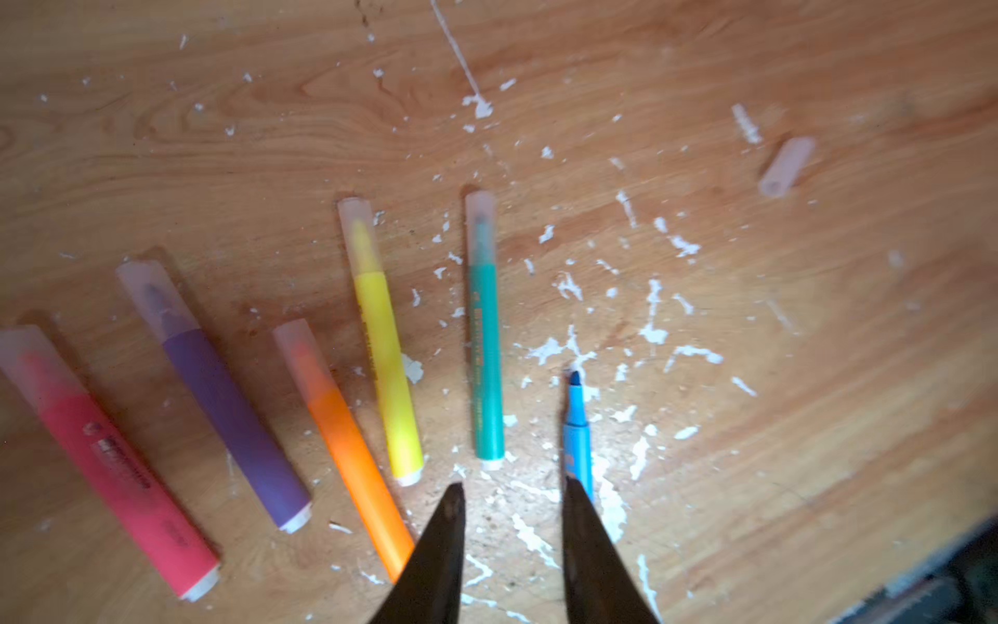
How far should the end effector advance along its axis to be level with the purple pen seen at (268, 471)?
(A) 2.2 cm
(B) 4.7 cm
(B) 4.7 cm
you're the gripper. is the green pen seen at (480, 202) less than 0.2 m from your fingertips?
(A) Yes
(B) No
(A) Yes
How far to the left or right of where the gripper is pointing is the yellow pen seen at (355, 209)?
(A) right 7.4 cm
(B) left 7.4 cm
(B) left 7.4 cm
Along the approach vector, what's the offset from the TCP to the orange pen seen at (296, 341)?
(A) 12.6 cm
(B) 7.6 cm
(B) 7.6 cm
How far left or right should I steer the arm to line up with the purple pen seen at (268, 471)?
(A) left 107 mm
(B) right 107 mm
(A) left 107 mm
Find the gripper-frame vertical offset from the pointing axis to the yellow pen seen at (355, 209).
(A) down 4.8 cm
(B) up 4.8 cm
(B) up 4.8 cm
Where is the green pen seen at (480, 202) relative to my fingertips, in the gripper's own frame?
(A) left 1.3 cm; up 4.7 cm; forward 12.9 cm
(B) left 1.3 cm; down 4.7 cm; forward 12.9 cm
(A) left 1.3 cm; up 4.7 cm; forward 12.9 cm
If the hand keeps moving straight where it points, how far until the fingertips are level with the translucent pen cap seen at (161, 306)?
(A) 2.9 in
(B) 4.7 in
(A) 2.9 in
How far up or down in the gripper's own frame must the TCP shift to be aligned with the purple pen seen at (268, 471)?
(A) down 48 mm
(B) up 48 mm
(A) down 48 mm
